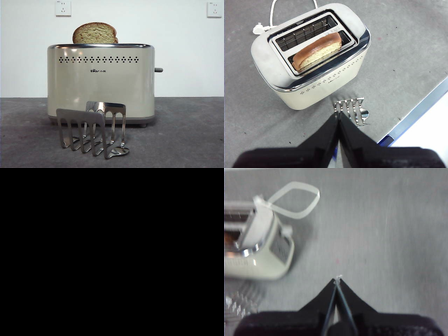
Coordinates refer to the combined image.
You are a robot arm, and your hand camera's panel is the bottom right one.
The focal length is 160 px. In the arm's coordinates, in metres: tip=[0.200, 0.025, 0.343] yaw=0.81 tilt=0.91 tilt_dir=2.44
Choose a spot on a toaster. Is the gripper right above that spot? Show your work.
Toaster: pixel (255, 246)
Going straight down, the gripper lands at: (346, 325)
Error right in the image ≈ -0.189 m
Error up in the image ≈ 0.133 m
Image right, in the arm's axes = (cos(yaw), sin(yaw)) = (cos(0.81), sin(0.81)) = (0.689, 0.724)
Image up, in the arm's axes = (-sin(yaw), cos(yaw)) = (-0.724, 0.689)
Move = error right * image right + error up * image up = -0.189 * (0.689, 0.724) + 0.133 * (-0.724, 0.689) = (-0.227, -0.045) m
Target = tip + move = (0.200, 0.025) + (-0.227, -0.045) = (-0.027, -0.020) m
Distance to move = sqrt((-0.227)^2 + (-0.045)^2) = 0.231 m
Lined up (within 0.02 m)? 0.231 >= 0.02, so no
